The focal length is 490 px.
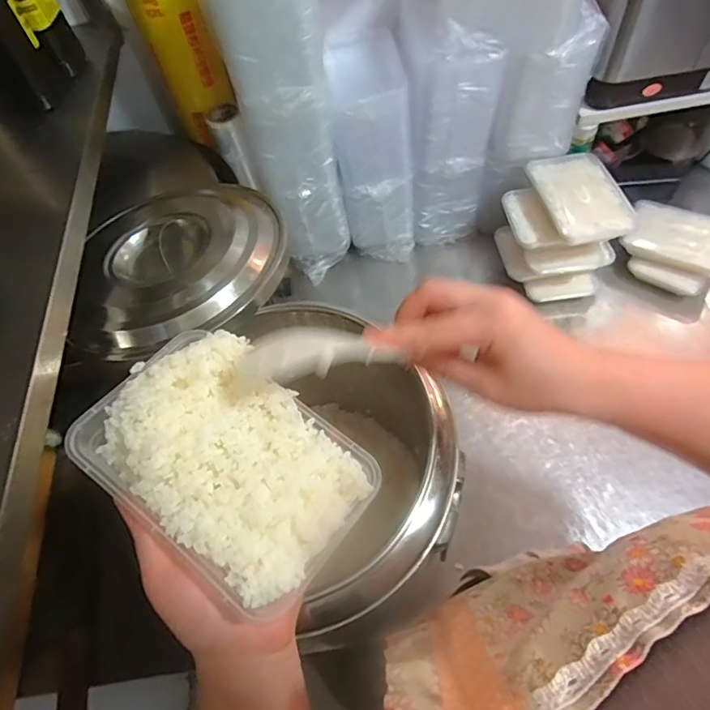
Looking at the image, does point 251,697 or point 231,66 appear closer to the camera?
point 251,697

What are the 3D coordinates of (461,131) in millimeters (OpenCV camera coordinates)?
(156, -327, 720)

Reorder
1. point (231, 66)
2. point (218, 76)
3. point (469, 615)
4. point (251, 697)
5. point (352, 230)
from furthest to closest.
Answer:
point (352, 230)
point (218, 76)
point (231, 66)
point (469, 615)
point (251, 697)

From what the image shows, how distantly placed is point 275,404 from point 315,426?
2.9cm

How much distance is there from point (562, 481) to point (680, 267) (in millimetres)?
408

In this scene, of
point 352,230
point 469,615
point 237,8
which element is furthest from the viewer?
point 352,230

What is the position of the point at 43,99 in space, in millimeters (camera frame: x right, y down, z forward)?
(-361, -296, 569)

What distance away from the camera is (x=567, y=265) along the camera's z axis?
76.4 cm

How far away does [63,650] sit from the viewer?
609mm

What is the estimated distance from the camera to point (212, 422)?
301mm

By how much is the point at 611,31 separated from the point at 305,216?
0.492 m

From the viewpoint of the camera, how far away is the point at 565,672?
0.701ft

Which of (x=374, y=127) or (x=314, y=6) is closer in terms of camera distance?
(x=314, y=6)

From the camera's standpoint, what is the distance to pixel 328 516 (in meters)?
0.286

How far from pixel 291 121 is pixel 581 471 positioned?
61.5cm

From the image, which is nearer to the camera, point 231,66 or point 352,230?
point 231,66

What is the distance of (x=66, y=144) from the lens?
0.604 m

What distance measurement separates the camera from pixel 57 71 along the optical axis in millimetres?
582

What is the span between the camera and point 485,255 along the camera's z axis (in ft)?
3.181

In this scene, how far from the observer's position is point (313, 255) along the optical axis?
894 mm

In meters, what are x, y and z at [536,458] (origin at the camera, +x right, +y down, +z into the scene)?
(0.256, 0.145, 0.691)

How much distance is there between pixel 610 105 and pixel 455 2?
0.289 m

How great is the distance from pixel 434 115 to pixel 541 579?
0.609m
